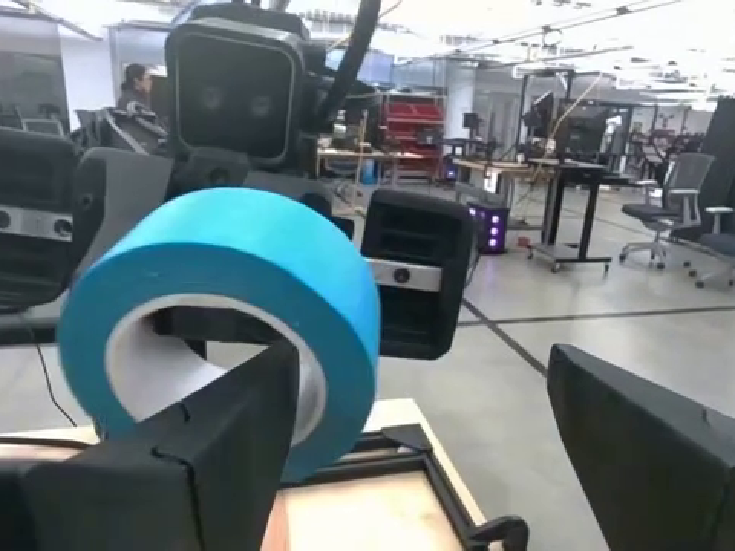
Pixel <65, 424> — depth?
Answer:
2.12 metres
Pixel <235, 444> — depth?
Answer:
0.07 metres
Pixel <392, 43> — depth?
Answer:
6.05 metres
Pixel <72, 97> — depth?
Answer:
5.29 metres
Pixel <196, 283> — depth?
Answer:
0.09 metres
Pixel <328, 239> — depth?
Answer:
0.10 metres
How far away from the viewer does pixel <734, 144> sit?
Answer:
4.74 metres
